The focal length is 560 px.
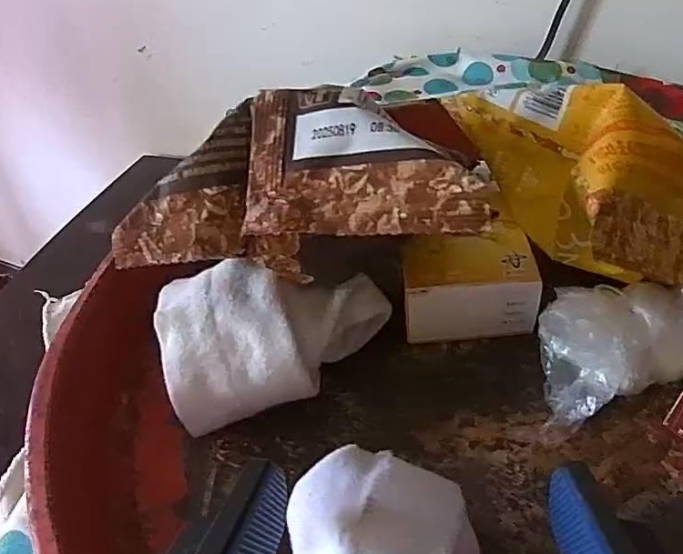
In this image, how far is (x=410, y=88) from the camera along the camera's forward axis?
0.38 m

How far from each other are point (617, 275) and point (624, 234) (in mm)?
39

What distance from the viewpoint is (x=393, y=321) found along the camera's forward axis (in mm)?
224

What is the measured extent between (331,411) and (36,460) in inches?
4.12

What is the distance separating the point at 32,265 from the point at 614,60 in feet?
1.96

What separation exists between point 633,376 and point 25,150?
0.96 metres

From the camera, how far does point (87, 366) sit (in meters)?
0.19

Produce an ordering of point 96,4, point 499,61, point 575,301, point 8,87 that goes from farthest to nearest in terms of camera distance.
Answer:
point 8,87 > point 96,4 > point 499,61 > point 575,301

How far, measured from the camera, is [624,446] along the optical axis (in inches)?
6.68

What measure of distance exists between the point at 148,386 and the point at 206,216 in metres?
0.09

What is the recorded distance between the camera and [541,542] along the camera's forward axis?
15.0 cm

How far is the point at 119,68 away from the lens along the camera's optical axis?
62.2 centimetres

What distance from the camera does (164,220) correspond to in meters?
0.16

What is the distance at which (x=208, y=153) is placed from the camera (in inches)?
6.36

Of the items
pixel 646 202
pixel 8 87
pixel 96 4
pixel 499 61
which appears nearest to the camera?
pixel 646 202

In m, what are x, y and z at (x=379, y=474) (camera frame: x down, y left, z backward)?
(0.047, -0.008, -0.127)

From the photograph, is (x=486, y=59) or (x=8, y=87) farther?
(x=8, y=87)

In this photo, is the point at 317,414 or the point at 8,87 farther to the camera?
the point at 8,87

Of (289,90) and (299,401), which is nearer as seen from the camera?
(289,90)

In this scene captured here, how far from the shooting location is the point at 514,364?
0.20m

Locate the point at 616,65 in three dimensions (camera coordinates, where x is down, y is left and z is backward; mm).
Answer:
(-173, -211, -382)

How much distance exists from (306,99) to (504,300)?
4.01 inches

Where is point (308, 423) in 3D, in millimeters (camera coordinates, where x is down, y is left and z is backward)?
(52, 12, -194)
